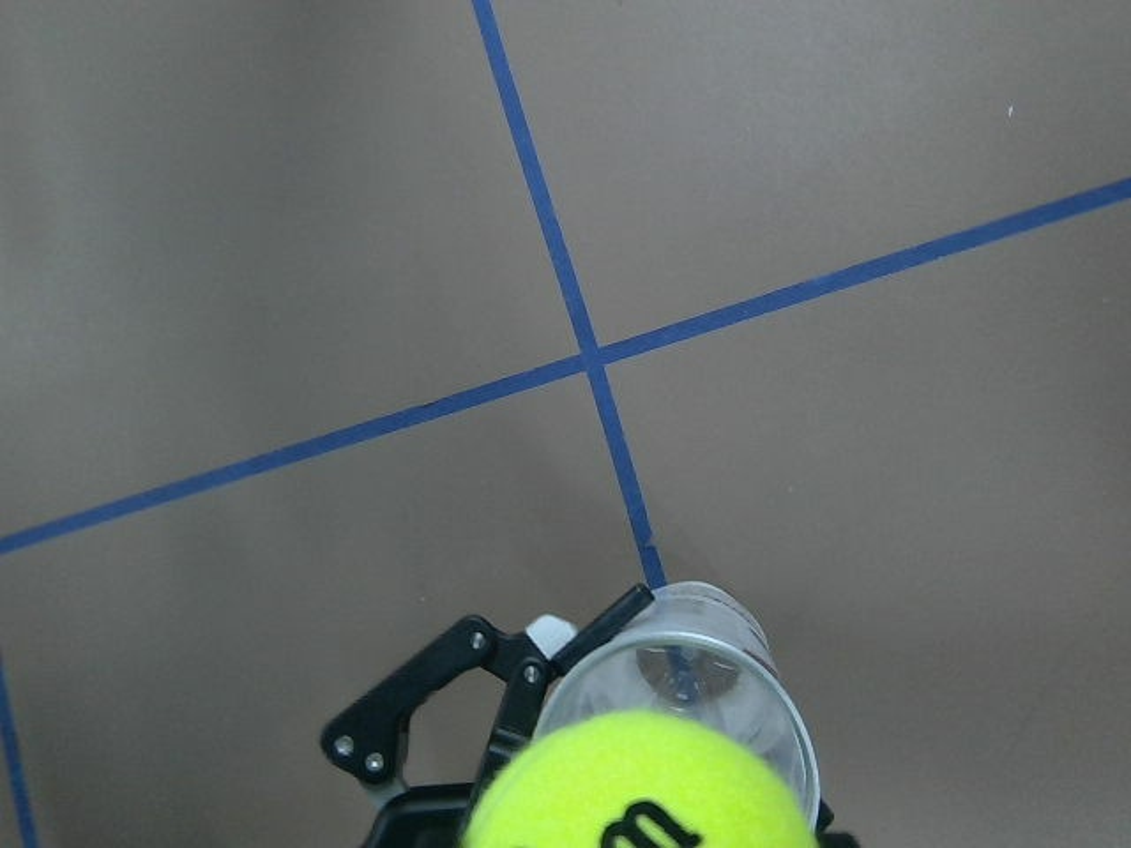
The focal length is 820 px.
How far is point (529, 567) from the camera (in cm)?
44.3
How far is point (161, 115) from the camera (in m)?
0.490
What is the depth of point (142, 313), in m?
0.487
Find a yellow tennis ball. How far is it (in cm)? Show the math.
Pixel: (633, 778)
Opposite edges: (497, 779), (778, 779)
Size in pixels = 778 - 497 = 281 px
Real size ≈ 5.6 cm
Distance from the camera = focal length × real size / size in pixels = 820 × 5.6 / 281 = 16.3 cm
